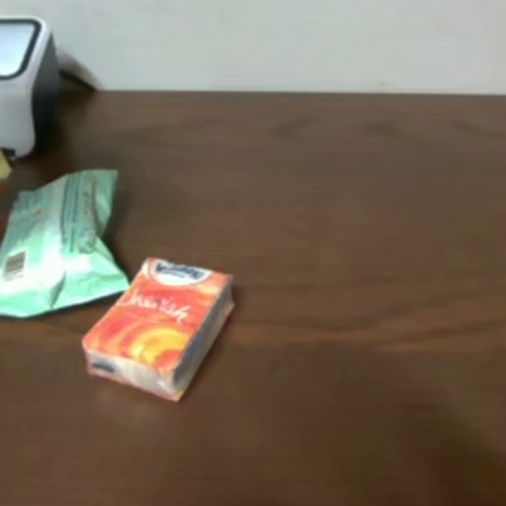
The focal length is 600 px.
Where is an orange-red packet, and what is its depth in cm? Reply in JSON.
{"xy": [147, 342], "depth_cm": 28.4}
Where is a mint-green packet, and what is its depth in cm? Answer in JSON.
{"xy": [53, 269], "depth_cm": 32.8}
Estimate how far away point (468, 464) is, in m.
0.257
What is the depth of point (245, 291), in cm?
35.4
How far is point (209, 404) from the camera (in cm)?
28.5
